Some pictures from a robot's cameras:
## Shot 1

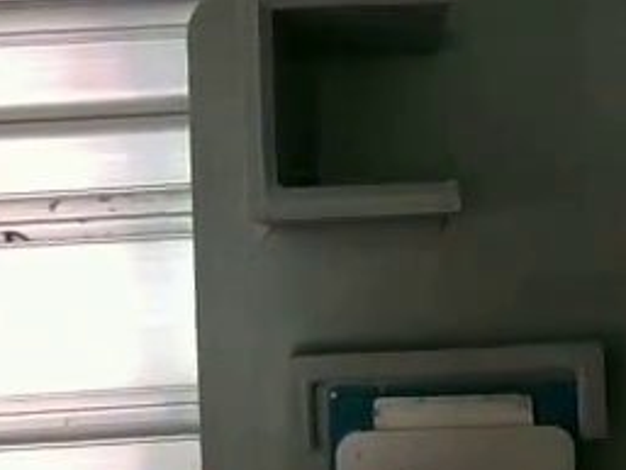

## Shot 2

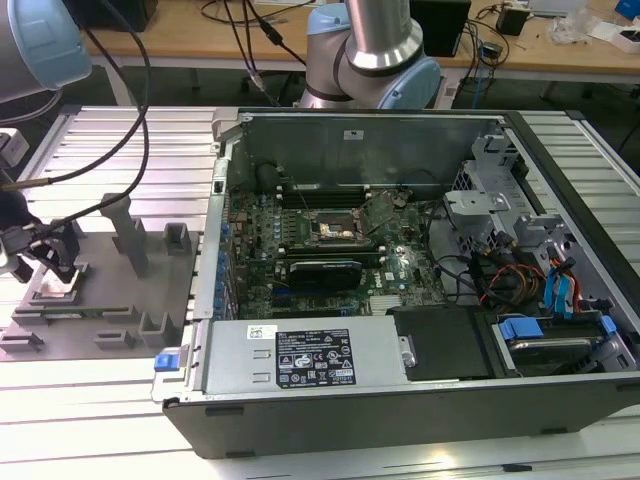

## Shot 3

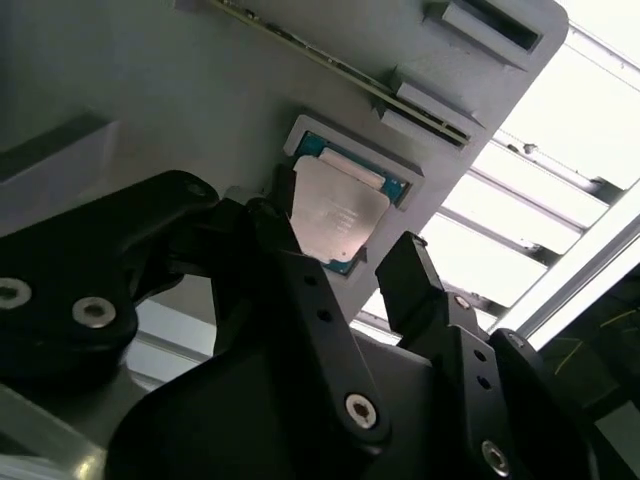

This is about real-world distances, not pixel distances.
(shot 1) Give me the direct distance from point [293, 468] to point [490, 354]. 4.4 centimetres.
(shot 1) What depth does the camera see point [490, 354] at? 17.4 centimetres.
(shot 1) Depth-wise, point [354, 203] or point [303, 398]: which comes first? Point [354, 203].
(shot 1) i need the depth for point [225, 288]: 18.8 centimetres.
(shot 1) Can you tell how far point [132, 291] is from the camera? 19.5 centimetres.
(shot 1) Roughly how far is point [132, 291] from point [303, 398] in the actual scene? 4.3 centimetres.
